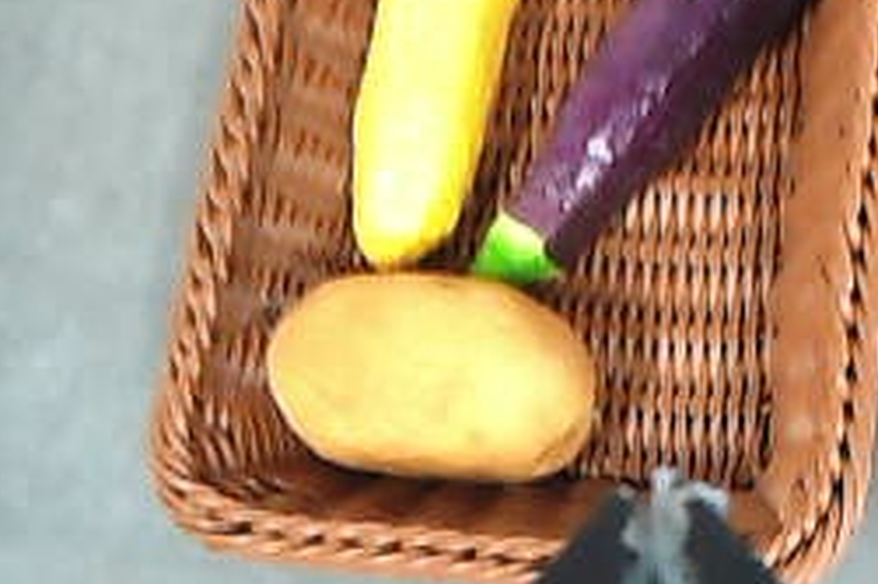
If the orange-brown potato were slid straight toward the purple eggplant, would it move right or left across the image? right
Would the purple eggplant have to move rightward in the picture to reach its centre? no
